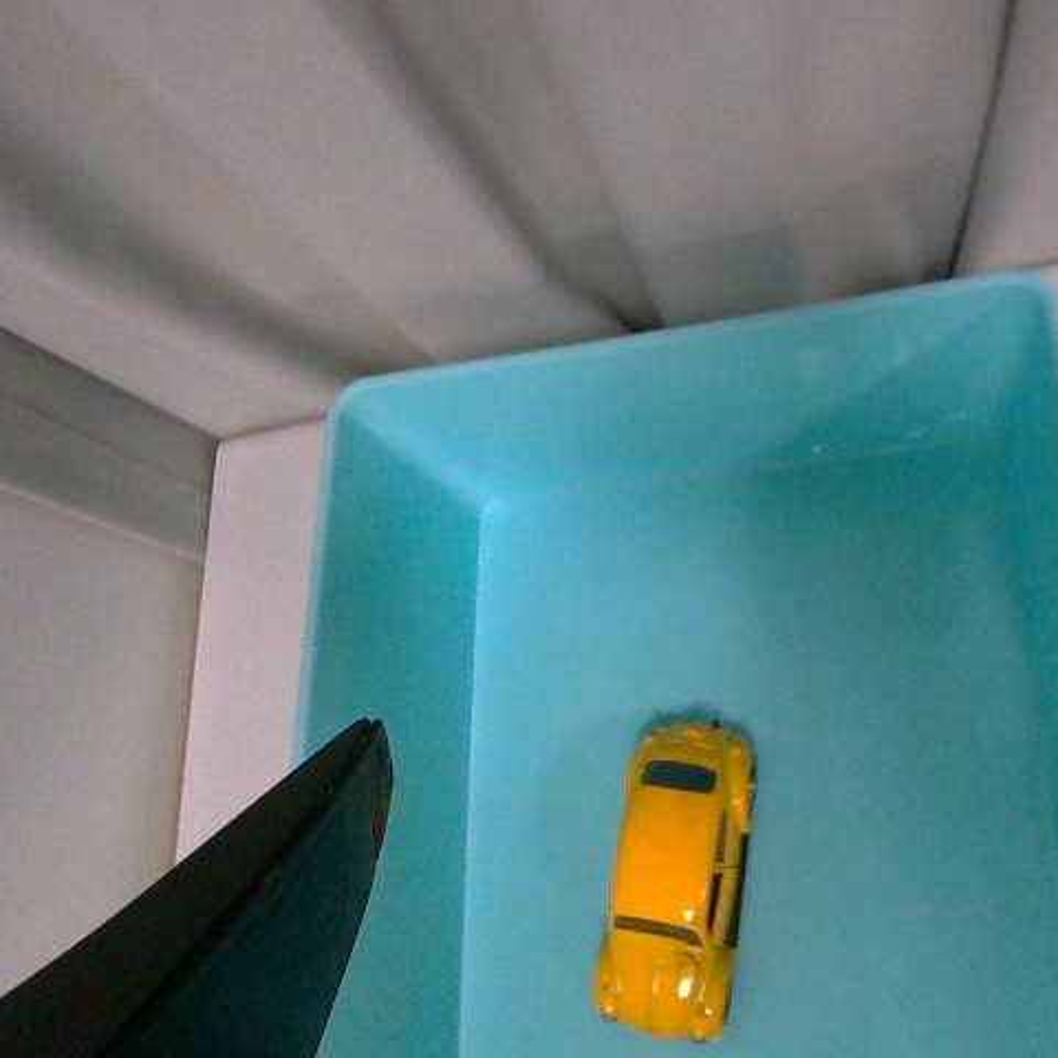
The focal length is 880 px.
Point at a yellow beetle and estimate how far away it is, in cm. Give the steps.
Position in the image: (664, 964)
Endpoints: (615, 868), (739, 886)
Size in pixels = sqrt((739 - 615)^2 + (886 - 868)^2) = 125 px
Physical size ≈ 4.4 cm
Depth = focal length * physical size / size in pixels = 880 * 4.4 / 125 = 31.0 cm
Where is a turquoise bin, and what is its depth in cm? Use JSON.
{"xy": [812, 527], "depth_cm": 35.4}
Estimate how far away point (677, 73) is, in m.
0.236
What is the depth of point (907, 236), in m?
0.327
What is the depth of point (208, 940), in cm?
6.7
